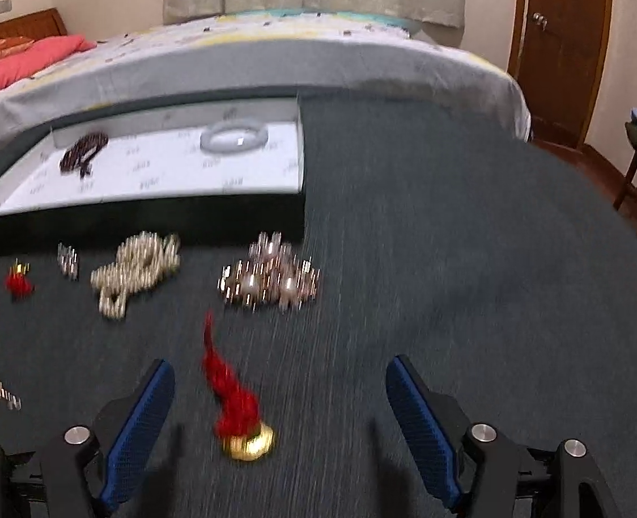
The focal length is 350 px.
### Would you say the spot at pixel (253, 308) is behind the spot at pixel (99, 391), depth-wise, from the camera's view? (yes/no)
Yes.

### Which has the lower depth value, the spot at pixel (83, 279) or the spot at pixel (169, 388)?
spot at pixel (169, 388)

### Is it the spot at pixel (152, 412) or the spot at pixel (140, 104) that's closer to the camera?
spot at pixel (152, 412)

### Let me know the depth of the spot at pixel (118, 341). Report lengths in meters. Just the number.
0.155

